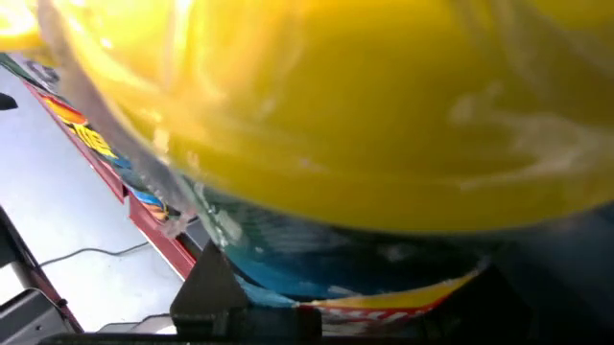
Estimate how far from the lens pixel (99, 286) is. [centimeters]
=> Pixel (99, 286) sits about 116.2 centimeters away.
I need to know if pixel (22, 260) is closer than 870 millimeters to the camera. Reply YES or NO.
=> YES
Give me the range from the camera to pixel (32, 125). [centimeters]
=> Pixel (32, 125) sits about 146.8 centimeters away.
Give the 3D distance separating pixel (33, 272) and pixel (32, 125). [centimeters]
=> Estimated: 143.6 centimeters.
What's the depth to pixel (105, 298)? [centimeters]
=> Roughly 114.1 centimeters from the viewpoint.
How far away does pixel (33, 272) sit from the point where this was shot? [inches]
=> I'd estimate 16.7 inches.
